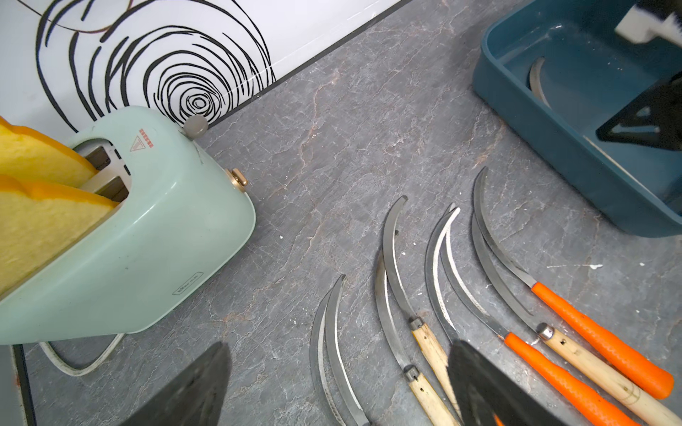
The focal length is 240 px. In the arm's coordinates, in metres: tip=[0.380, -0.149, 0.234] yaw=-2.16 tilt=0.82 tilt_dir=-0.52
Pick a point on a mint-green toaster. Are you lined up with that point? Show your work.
Mint-green toaster: at (181, 224)
Spot straight below the gripper: (352, 321)
Error right in the image ≈ -0.160 m
Error up in the image ≈ 0.087 m
Image right, in the arm's axes = (cos(yaw), sin(yaw)) = (cos(-2.16), sin(-2.16)) = (-0.556, -0.831)
Image up, in the arm's axes = (-sin(yaw), cos(yaw)) = (0.831, -0.556)
Move = error right * image right + error up * image up = -0.160 * (-0.556, -0.831) + 0.087 * (0.831, -0.556) = (0.161, 0.085) m
Goal = tip + move = (0.380, -0.149) + (0.161, 0.085) = (0.541, -0.064) m
Length of the move = sqrt(0.161^2 + 0.085^2) = 0.182 m
Lined up (within 0.02 m)? 0.182 >= 0.02, so no
